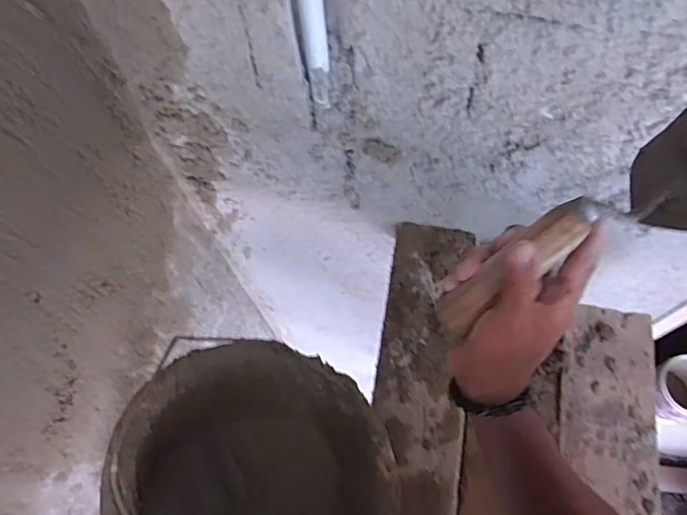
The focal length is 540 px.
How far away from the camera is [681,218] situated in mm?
317

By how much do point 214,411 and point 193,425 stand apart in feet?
0.07

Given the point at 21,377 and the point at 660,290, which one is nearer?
the point at 21,377

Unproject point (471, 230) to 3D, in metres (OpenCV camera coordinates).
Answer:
(0.181, -0.038, 0.744)

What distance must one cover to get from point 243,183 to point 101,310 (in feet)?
0.78

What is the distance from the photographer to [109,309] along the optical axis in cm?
65.0

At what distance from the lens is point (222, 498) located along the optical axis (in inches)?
21.92

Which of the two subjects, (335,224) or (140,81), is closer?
(140,81)

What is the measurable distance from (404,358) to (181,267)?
366mm

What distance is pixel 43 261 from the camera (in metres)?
0.53

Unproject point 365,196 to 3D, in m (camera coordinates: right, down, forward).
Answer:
(0.031, -0.081, 0.720)

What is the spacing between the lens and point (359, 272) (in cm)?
94.9

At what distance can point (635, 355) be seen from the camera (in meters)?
0.66

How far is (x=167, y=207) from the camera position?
74.9 centimetres

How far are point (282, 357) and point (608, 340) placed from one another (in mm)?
425

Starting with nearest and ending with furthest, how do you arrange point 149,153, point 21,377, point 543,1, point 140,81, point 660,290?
point 543,1 → point 21,377 → point 140,81 → point 149,153 → point 660,290

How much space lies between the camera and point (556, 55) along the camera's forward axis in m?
0.46

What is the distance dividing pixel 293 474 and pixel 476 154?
1.338 ft

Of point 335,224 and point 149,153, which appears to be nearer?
point 149,153

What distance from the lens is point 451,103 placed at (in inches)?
21.69

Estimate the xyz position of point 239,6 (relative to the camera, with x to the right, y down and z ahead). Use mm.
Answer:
(-91, -224, 494)

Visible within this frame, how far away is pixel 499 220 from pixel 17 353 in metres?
0.55

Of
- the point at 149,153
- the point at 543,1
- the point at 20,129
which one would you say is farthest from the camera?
the point at 149,153
